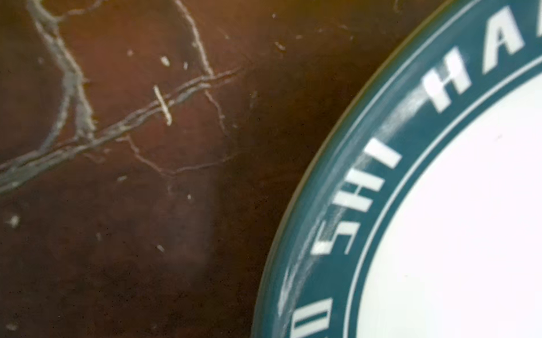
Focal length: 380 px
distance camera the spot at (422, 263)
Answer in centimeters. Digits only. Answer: 10.6
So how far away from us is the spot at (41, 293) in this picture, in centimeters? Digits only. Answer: 9.2
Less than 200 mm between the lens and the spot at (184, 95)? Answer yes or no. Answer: yes
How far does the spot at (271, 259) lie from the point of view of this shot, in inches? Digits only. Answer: 3.6
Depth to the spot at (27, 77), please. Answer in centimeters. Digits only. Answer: 8.8
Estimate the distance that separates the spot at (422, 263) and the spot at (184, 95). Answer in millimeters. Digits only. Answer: 77
